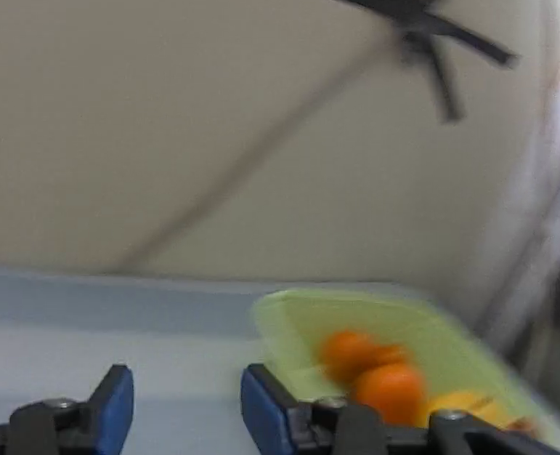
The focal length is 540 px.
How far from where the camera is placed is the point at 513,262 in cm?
63.1

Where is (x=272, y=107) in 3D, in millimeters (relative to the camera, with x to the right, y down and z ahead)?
(-4, -91, 409)

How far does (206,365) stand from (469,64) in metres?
0.371

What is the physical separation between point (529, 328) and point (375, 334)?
34.4cm

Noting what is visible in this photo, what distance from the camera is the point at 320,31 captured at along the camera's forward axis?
0.394 metres

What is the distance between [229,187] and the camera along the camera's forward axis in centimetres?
42.8

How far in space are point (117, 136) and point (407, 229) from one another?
1.076 ft

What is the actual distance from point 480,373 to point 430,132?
0.238m

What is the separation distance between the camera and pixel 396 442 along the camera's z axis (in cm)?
9.6

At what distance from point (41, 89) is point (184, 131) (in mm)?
109

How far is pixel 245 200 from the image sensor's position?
443mm

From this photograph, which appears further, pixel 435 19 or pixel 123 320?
pixel 435 19

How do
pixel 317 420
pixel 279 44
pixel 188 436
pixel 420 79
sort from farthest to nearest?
pixel 420 79 → pixel 279 44 → pixel 188 436 → pixel 317 420

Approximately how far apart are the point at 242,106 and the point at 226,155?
0.040m

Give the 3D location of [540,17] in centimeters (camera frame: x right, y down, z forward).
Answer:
(28.9, -22.5, 50.6)

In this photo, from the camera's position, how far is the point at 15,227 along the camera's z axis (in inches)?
13.96

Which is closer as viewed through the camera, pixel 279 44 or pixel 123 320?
pixel 123 320

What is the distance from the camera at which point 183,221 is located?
0.424 m

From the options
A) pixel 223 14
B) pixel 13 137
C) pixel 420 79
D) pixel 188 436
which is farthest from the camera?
pixel 420 79

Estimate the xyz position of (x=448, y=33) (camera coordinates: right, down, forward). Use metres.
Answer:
(0.156, -0.172, 0.449)

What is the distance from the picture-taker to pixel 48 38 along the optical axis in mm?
302

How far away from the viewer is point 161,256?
43.1 cm

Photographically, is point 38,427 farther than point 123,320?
No
